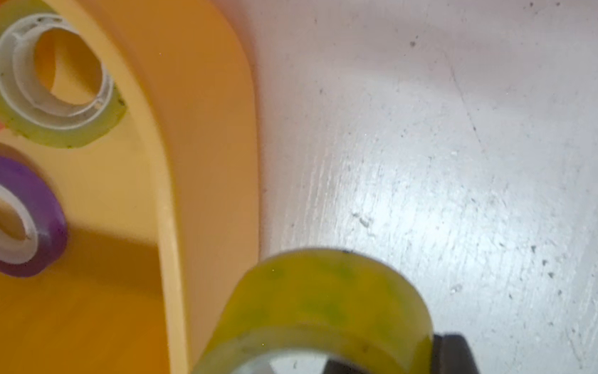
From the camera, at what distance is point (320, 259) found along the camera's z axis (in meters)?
0.10

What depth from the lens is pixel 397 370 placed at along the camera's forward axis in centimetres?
8.6

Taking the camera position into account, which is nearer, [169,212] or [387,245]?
[169,212]

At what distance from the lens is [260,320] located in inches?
3.62

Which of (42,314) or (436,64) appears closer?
(436,64)

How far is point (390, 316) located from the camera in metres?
0.09

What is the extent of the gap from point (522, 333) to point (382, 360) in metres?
0.12

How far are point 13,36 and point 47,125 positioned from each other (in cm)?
2.9

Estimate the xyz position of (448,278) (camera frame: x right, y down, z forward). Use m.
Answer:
(0.057, 0.031, 0.180)

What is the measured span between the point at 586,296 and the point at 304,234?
0.11m

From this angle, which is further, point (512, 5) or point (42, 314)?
point (42, 314)

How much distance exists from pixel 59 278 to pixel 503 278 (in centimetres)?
20.0

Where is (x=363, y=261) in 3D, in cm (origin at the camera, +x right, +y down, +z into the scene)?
(1.3, 1.3, 9.5)

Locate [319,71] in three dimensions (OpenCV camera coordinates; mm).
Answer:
(7, -37, 165)

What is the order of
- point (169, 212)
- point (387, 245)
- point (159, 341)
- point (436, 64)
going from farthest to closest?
point (159, 341) → point (387, 245) → point (436, 64) → point (169, 212)

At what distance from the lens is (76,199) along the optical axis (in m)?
0.24

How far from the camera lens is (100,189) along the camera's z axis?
23.1 cm

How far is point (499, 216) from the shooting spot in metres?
0.16

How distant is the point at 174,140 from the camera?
11.8cm

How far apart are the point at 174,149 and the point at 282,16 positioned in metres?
0.07

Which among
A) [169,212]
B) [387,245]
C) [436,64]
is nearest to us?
[169,212]

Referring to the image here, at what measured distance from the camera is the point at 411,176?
167 millimetres

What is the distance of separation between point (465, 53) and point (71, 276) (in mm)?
204
